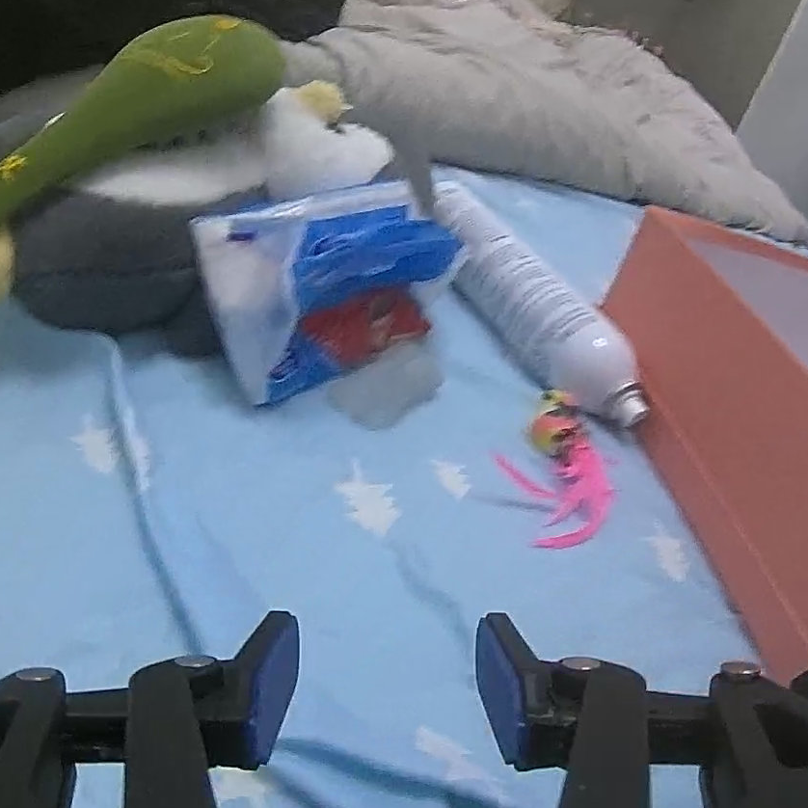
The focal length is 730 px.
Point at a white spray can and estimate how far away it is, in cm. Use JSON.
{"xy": [559, 336], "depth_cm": 43.0}
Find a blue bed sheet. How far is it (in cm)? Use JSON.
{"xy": [2, 494], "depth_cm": 27.8}
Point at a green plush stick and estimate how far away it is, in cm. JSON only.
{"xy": [200, 71], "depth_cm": 32.3}
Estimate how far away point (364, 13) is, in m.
0.81
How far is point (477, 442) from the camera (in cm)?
39.8
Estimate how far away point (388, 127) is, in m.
0.44
